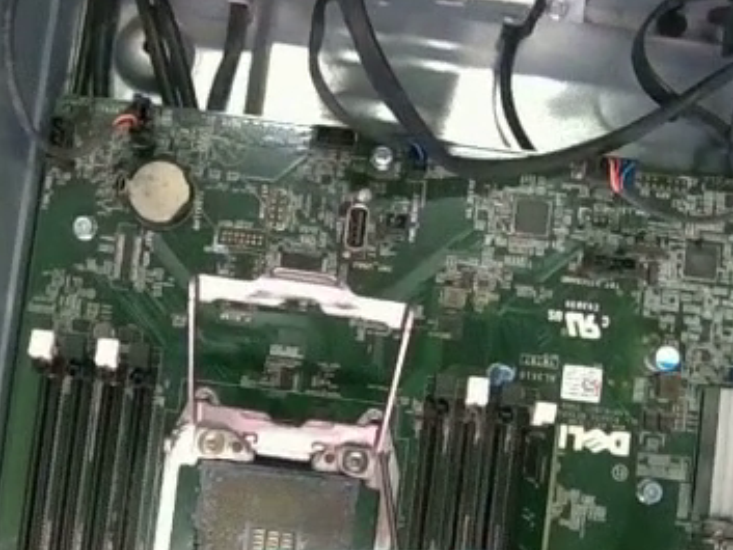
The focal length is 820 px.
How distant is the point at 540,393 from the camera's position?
0.895ft

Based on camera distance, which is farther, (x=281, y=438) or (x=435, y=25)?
(x=435, y=25)

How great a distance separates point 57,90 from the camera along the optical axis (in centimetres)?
28.1

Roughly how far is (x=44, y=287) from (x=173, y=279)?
4.3 centimetres

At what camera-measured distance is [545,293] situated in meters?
0.277

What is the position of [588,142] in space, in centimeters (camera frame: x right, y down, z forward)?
(7.2, -4.3, 27.6)

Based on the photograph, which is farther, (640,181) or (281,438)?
(640,181)

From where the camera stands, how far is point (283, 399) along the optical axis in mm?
268

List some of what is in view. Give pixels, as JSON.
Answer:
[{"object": "open socket", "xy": [268, 540]}]

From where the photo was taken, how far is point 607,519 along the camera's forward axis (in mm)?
268

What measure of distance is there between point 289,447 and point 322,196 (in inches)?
3.30

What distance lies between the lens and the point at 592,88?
301 mm

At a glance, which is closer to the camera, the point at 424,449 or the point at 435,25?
the point at 424,449

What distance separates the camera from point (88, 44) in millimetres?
292

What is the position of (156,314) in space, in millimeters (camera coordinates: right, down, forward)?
(-69, 13, 268)

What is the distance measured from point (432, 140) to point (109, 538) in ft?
0.534

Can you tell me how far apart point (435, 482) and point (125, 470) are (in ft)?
0.330

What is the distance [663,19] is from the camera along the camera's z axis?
30.7 centimetres
